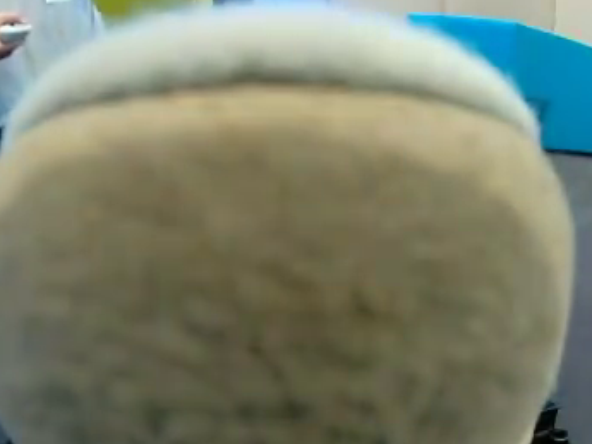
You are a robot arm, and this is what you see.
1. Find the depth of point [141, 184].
The camera sees point [141, 184] at a depth of 0.028 meters.
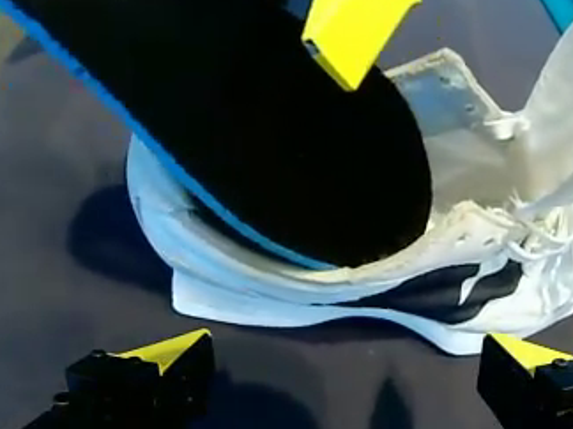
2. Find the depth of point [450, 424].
The camera sees point [450, 424] at a depth of 0.171 meters.
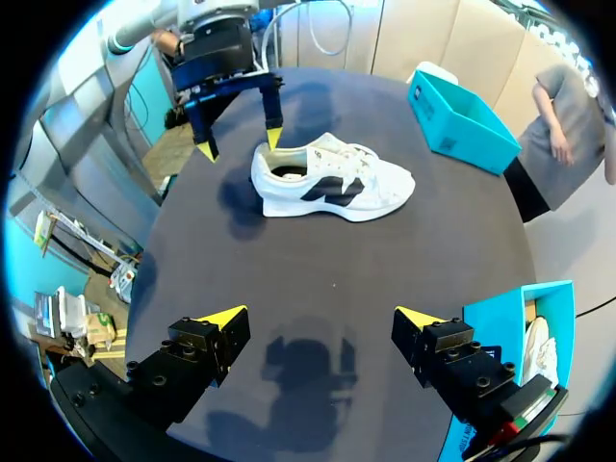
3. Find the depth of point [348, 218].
The camera sees point [348, 218] at a depth of 0.347 meters.
